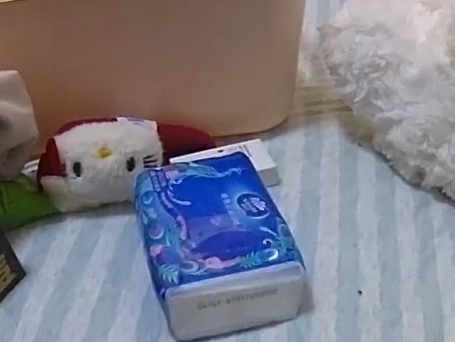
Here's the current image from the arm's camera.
If I tell a helper to swap the Hello Kitty plush near (105, 160) with the blue tissue pack, in which direction would they carry the Hello Kitty plush near (105, 160) across the image, left or right? Answer in JSON.
Answer:
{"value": "right"}
Is pulling the blue tissue pack to the left in the photo a way to move it away from the Hello Kitty plush near (105, 160)? Answer in JSON.
Answer:
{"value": "no"}
